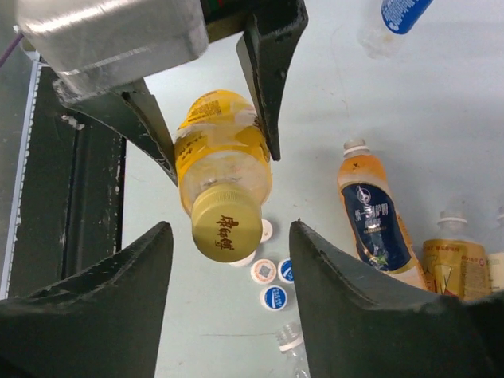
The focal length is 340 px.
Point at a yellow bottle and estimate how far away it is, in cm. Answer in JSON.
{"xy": [222, 156], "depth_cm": 17.9}
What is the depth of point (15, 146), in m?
0.440
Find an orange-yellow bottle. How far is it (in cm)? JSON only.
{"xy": [375, 220], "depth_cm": 38.9}
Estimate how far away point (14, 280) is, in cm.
39.3
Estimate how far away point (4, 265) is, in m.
0.398
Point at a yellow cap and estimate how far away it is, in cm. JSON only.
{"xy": [224, 210], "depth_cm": 14.0}
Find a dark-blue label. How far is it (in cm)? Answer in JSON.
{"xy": [384, 253], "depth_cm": 38.1}
